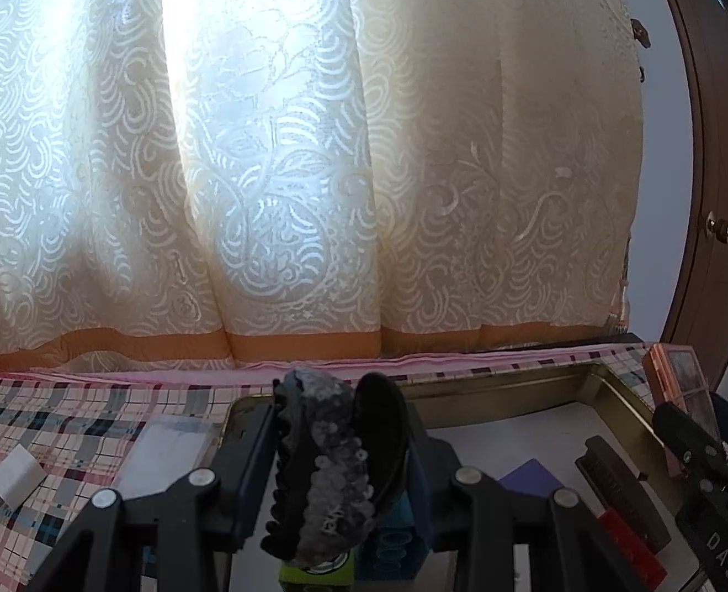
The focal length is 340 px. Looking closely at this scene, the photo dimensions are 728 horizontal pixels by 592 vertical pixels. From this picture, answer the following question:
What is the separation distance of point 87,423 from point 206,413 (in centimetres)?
11.8

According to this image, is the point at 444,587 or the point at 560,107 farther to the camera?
the point at 560,107

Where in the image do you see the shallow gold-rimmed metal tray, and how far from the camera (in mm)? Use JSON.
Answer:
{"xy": [615, 391], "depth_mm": 212}

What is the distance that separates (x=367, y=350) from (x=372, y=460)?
22.7cm

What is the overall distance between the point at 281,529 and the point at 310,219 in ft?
0.708

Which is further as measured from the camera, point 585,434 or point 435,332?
point 435,332

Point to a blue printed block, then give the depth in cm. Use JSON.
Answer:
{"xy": [392, 545], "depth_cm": 10.9}

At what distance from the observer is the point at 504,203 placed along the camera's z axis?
27.7 centimetres

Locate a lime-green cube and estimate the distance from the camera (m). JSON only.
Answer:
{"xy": [317, 580], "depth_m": 0.101}

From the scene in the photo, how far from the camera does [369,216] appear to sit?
263mm

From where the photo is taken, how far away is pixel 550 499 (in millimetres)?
62

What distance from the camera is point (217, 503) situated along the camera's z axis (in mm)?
61

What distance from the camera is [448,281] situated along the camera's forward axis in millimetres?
303

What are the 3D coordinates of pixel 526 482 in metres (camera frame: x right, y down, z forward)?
(0.100, 0.107, 0.161)

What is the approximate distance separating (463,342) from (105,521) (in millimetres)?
334

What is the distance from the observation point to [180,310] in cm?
27.2

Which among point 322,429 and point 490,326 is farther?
point 490,326

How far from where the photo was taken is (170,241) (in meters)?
0.239

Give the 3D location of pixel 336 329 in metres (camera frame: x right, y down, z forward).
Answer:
(-0.025, 0.030, 0.306)

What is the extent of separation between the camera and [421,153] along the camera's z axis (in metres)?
0.259
